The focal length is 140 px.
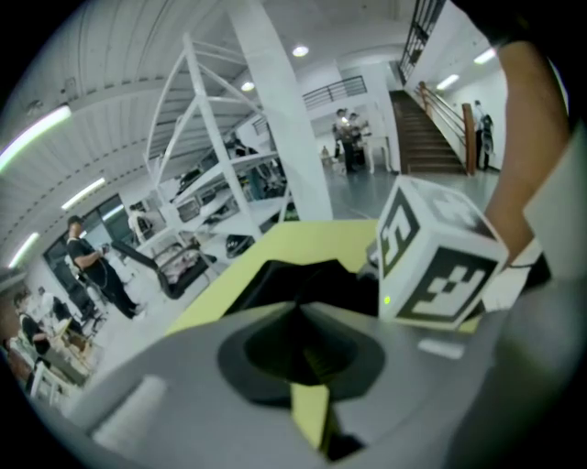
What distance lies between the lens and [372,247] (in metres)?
0.130

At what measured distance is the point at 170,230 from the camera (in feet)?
4.969

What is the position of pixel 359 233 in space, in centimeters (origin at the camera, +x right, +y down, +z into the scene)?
(19.8, -0.7, 40.2)

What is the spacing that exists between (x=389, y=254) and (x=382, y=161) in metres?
4.187

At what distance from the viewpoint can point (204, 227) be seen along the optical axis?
1143mm

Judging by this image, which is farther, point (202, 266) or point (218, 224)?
point (218, 224)

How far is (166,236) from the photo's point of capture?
4.928ft

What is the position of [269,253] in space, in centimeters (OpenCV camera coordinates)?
(-8.5, 5.9, 45.0)

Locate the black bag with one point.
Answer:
(306, 275)

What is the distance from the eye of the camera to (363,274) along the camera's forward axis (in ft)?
0.561

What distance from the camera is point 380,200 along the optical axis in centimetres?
149.3

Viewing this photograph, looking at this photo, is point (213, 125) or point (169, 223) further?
point (169, 223)

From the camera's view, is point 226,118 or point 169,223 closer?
point 226,118

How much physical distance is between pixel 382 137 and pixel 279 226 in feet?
9.616

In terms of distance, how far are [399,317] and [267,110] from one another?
118.2cm

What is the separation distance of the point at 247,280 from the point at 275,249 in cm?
14.1

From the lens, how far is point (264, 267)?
0.338 meters

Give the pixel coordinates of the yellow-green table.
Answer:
[306,407]

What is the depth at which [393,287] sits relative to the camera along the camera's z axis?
7.5cm
